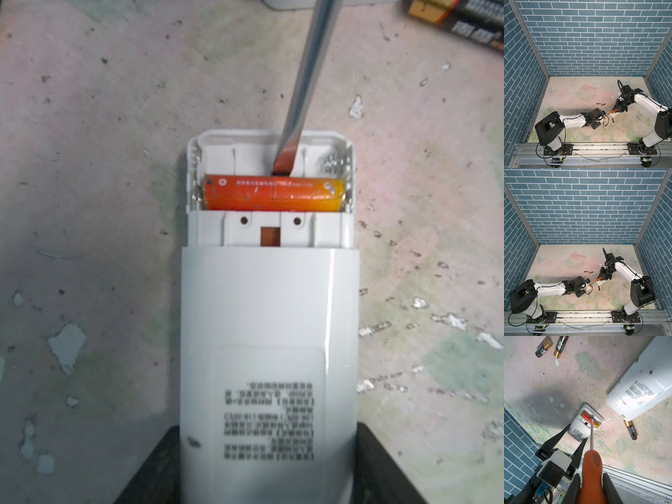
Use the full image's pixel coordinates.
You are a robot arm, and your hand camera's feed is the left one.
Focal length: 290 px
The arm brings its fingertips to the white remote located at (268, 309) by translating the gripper 0 cm right, 4 cm up and 1 cm forward.
